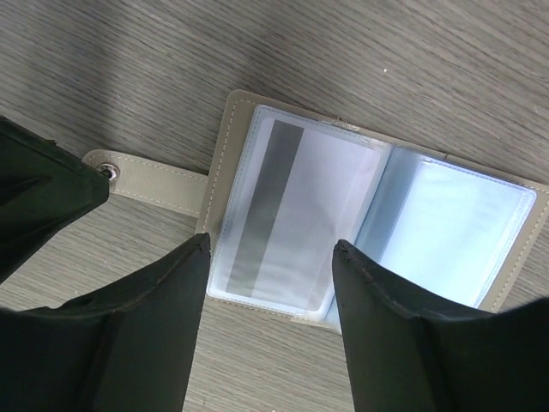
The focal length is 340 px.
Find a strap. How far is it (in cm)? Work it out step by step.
Pixel: (146, 180)
Endpoints: (137, 199), (148, 160)
Size in pixels = sqrt((148 - 137)^2 + (199 - 160)^2) = 41 px
Real size ≈ 2.0 cm
Depth = focal length * real size / size in pixels = 340 * 2.0 / 41 = 16.6 cm
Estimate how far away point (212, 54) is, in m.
0.14
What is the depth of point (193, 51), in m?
0.14
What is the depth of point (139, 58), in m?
0.14
